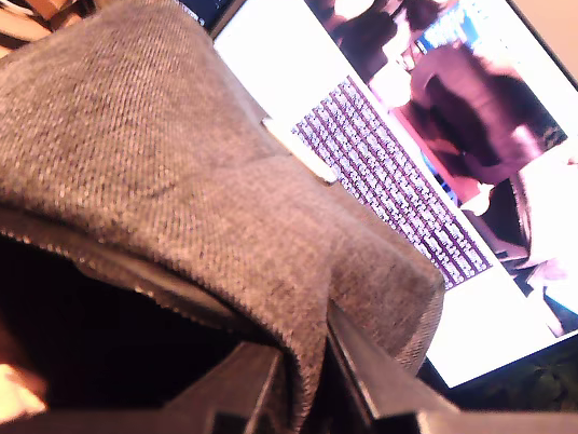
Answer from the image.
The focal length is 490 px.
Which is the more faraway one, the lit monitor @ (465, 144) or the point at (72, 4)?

the point at (72, 4)

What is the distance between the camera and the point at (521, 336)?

553 millimeters

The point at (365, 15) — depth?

549 millimeters

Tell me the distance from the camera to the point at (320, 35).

578 millimeters

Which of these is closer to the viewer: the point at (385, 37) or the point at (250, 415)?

the point at (250, 415)

